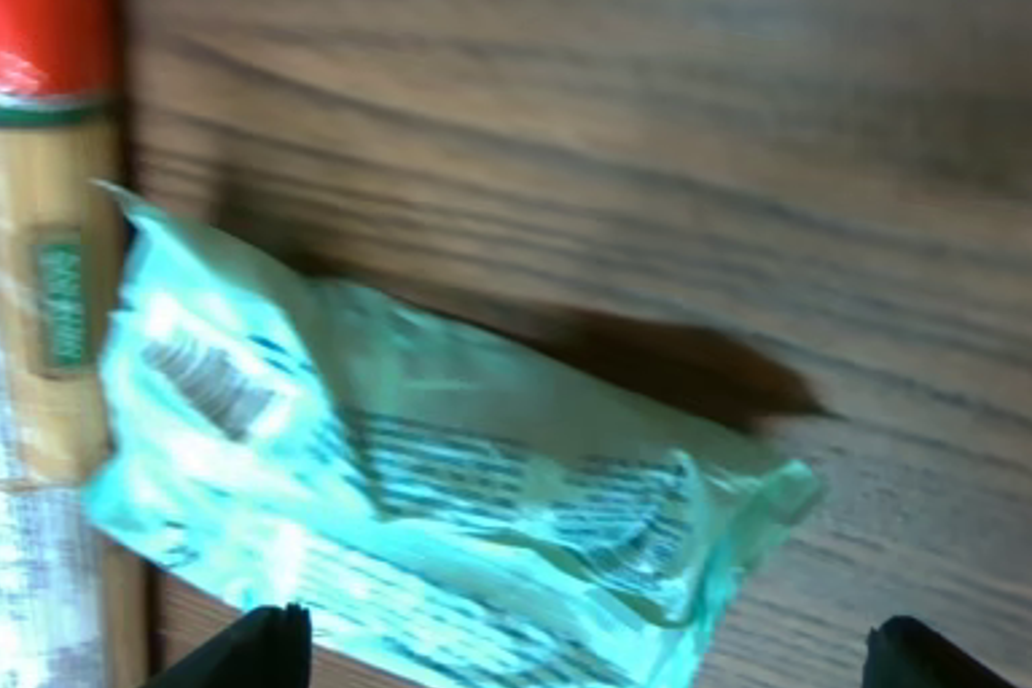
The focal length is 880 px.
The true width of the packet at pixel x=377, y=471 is 6.4 centimeters.
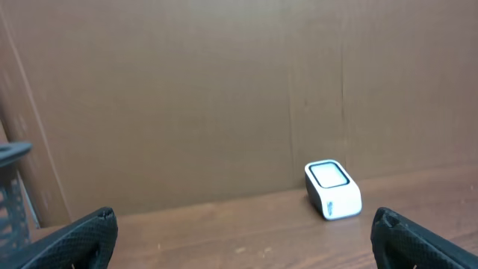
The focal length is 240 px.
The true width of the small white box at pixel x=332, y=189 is 10.6 centimeters.
